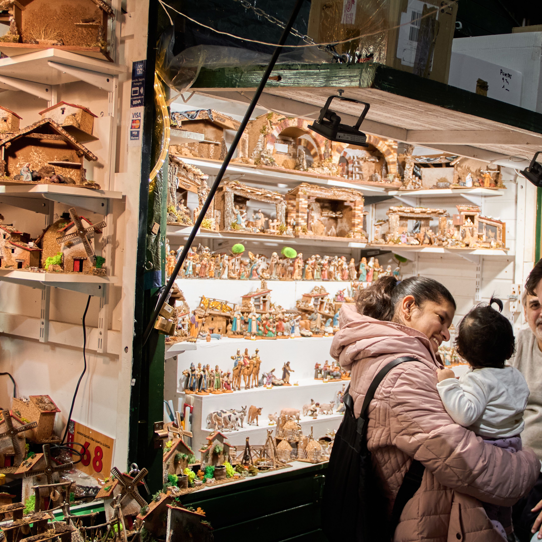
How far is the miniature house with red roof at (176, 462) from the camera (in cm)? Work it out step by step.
Opposite edges: (180, 438), (164, 481)
Physical size ≈ 22.6 cm
Apparent size = √((180 − 164)² + (481 − 438)²) = 46 px
Focal length ≈ 590 px
Depth = focal length × physical size / apparent size = 590 × 22.6 / 46 = 289.9 cm
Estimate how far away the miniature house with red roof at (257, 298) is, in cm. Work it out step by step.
Opposite edges: (261, 280), (261, 313)
Physical size ≈ 24.1 cm
Apparent size = 313 − 280 = 33 px
Depth = focal length × physical size / apparent size = 590 × 24.1 / 33 = 430.9 cm
